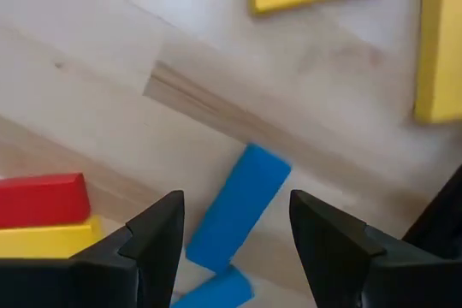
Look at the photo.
Prompt: If the arm on the image's left takes whichever of the two is further left, which does it take, the red block located at column 13, row 203 or the blue block located at column 236, row 206?
(A) the red block
(B) the blue block
Response: A

Prompt: Which would be the incorrect pick if the instruction was 'take the one on the left in this view', the yellow block located at column 39, row 241 or the blue block located at column 236, row 206?
(A) the yellow block
(B) the blue block
Response: B

Prompt: Rotating the image by a half turn, which half holds the red block located at column 13, row 203, left or right?
(A) left
(B) right
Response: B

